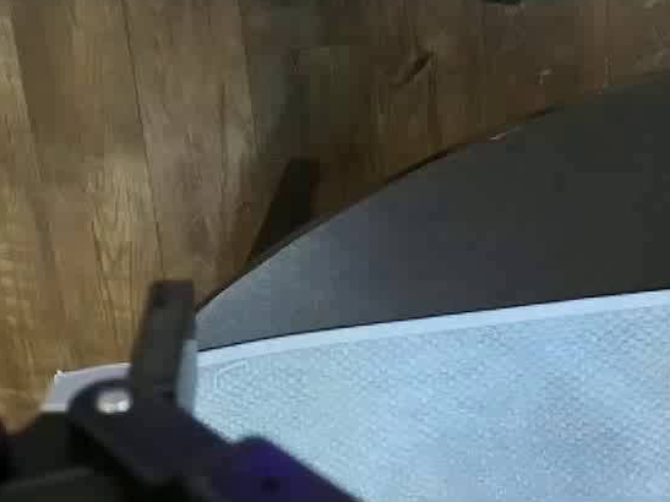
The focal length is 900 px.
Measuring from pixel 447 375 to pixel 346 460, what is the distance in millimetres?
70

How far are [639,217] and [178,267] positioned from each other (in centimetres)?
102.6

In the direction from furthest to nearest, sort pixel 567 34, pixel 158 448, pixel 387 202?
pixel 567 34, pixel 387 202, pixel 158 448

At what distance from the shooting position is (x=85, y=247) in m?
1.384

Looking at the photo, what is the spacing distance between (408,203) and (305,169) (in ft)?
2.828

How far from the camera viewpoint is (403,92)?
1300 mm

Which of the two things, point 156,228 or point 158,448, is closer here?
point 158,448

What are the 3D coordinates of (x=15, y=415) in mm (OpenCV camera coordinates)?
(-531, 274, 1467)

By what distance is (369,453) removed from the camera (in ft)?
1.538

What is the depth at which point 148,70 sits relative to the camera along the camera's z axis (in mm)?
1304

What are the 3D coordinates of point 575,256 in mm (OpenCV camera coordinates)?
(115, 2, 443)

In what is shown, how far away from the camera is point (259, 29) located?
1.283 m

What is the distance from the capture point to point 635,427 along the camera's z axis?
458mm

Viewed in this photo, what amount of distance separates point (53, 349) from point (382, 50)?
70.4cm

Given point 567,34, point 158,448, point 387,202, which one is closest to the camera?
point 158,448

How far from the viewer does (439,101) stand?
1302 millimetres

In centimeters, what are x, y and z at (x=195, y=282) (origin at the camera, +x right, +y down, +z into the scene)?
(-21.9, 4.8, 139.1)

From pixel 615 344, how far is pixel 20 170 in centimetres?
111.0

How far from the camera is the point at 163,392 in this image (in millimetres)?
123

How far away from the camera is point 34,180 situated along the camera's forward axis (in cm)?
135.7

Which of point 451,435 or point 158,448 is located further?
point 451,435

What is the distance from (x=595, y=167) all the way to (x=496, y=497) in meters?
0.174

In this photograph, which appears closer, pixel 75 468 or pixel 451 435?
pixel 75 468
